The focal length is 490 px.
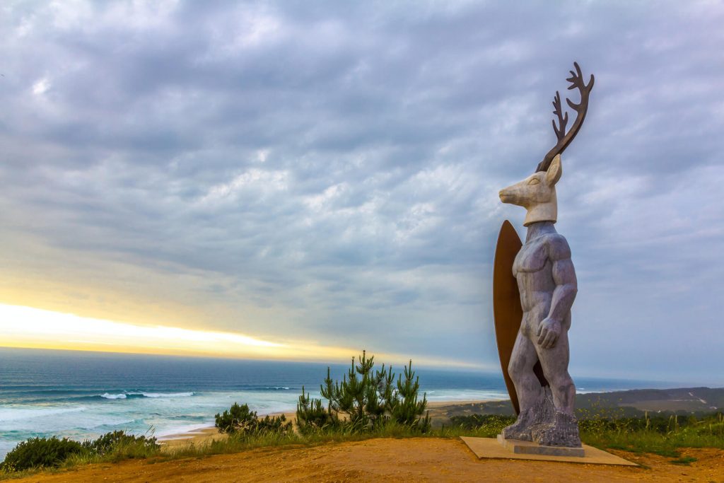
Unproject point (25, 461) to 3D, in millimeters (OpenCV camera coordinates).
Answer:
(-5665, 3705, 8203)

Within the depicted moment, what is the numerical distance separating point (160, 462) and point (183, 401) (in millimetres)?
38300

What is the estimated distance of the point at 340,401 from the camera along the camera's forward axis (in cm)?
947

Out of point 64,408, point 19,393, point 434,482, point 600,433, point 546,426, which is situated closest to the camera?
point 434,482

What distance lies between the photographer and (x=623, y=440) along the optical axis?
26.1 ft

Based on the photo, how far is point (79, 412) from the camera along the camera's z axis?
3231 cm

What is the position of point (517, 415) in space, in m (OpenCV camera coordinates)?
(2.09, 2.33, 6.52)

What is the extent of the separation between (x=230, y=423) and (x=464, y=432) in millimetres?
6015

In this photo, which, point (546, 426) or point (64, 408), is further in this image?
point (64, 408)

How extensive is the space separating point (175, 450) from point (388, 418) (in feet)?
12.6

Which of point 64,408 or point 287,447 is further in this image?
point 64,408

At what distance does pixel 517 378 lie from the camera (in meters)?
6.38

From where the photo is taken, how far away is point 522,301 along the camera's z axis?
6.42m

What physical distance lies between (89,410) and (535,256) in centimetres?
3626

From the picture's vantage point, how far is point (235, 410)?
1173 cm

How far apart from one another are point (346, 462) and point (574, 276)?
11.6 ft

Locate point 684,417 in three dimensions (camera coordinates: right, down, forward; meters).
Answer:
(7.92, 4.32, 11.95)

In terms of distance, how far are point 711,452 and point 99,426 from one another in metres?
28.9

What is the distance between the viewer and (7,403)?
121 ft

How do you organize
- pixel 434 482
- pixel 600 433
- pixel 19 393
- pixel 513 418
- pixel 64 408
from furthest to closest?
pixel 19 393
pixel 64 408
pixel 513 418
pixel 600 433
pixel 434 482

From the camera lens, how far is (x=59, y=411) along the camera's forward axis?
32.5 m

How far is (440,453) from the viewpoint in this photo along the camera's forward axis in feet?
19.2

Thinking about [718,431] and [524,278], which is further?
[718,431]
